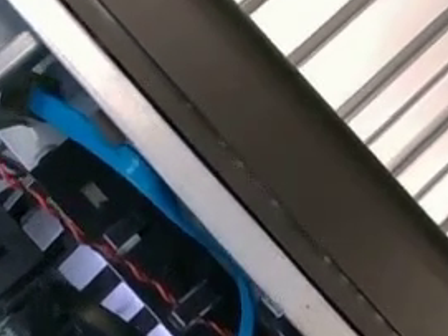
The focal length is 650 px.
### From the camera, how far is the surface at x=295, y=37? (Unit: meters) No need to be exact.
Roughly 0.37 meters

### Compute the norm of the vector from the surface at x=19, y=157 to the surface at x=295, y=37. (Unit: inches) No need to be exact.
Roughly 7 inches

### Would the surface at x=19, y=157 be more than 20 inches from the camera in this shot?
No

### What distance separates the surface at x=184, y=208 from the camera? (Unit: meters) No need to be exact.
Roughly 0.19 meters

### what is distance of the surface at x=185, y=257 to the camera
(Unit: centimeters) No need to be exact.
Roughly 24 centimeters

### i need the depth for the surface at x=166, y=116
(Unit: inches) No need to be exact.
Roughly 7 inches

